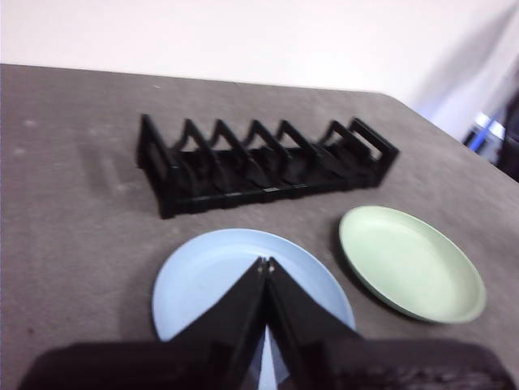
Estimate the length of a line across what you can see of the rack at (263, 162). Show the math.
Physical size ≈ 41.0 cm
Edges: (137, 166), (388, 170)
Apparent size = sqrt((388 - 137)^2 + (170 - 166)^2) = 251 px
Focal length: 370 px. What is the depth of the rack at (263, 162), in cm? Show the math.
Depth = focal length * physical size / apparent size = 370 * 41.0 / 251 = 60.4 cm
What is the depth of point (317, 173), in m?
0.607
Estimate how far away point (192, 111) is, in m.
0.685
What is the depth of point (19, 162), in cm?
45.0
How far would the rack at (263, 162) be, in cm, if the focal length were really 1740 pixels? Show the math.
Depth = focal length * physical size / apparent size = 1740 * 41.0 / 251 = 284.2 cm
